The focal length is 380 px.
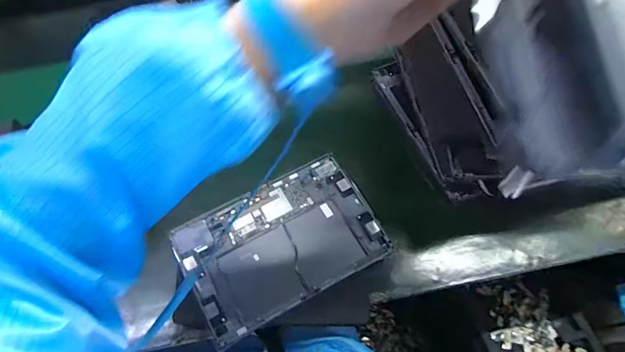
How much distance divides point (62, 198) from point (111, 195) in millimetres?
32

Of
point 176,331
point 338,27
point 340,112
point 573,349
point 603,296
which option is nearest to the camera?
point 338,27

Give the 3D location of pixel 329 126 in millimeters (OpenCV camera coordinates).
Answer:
(27, -89, 694)

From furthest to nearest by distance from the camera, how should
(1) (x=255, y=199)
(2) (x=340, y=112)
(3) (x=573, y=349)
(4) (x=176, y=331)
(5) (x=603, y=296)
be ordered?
(5) (x=603, y=296)
(3) (x=573, y=349)
(2) (x=340, y=112)
(1) (x=255, y=199)
(4) (x=176, y=331)

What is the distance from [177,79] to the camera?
16.5cm

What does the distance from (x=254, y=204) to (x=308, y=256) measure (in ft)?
0.336

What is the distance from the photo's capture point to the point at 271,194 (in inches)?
20.61

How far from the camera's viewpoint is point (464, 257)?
0.521m

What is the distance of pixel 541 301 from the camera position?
2.755ft

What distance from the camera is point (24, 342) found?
189 mm

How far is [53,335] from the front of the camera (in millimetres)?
199

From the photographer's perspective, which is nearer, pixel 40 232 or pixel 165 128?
pixel 165 128

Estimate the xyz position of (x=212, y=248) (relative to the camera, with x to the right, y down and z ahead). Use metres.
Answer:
(-0.135, 0.097, 0.487)

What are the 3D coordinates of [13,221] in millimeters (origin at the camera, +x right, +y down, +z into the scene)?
(-168, 25, 194)

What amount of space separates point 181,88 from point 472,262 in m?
0.467

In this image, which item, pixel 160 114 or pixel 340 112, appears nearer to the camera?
pixel 160 114

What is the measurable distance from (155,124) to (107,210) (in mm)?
64

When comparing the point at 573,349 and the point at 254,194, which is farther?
the point at 573,349

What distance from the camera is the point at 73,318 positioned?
21.0cm

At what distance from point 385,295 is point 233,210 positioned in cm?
23.3

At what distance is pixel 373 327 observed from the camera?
3.354ft

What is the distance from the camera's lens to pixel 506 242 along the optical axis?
0.543m

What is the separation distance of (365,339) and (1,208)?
3.184 ft
